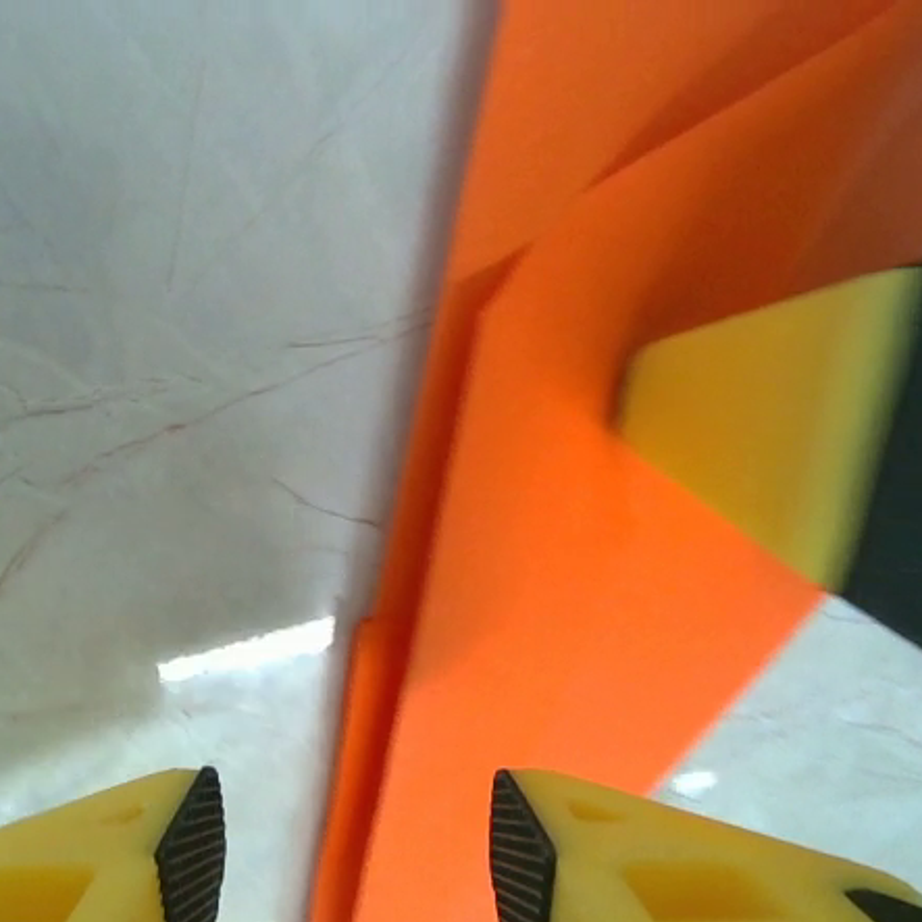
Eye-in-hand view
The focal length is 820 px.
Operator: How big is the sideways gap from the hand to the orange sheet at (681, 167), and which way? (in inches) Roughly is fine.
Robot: right by 2 inches
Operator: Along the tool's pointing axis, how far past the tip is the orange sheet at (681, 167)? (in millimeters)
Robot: approximately 55 millimeters
